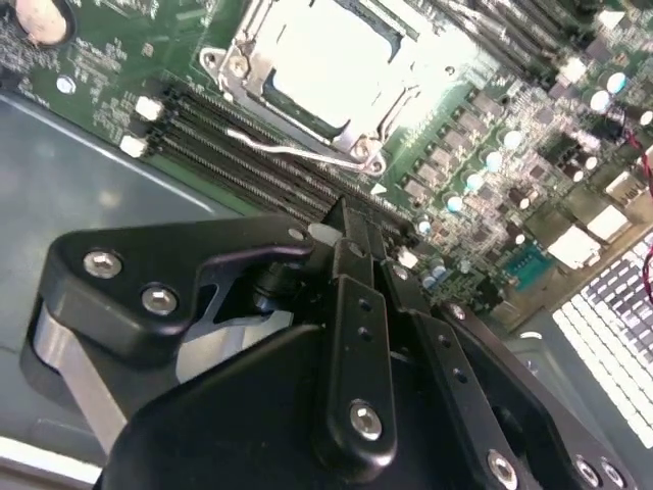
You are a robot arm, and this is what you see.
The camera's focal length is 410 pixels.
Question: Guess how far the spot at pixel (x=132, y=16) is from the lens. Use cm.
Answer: 17.5 cm

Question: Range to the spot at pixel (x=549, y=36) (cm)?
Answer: 17.7 cm

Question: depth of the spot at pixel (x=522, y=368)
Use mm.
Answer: 107 mm

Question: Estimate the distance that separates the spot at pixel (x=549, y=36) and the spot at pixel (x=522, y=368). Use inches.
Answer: 5.9 in

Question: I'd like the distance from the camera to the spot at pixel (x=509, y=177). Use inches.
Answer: 8.5 in

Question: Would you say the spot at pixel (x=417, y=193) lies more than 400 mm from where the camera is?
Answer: Nope

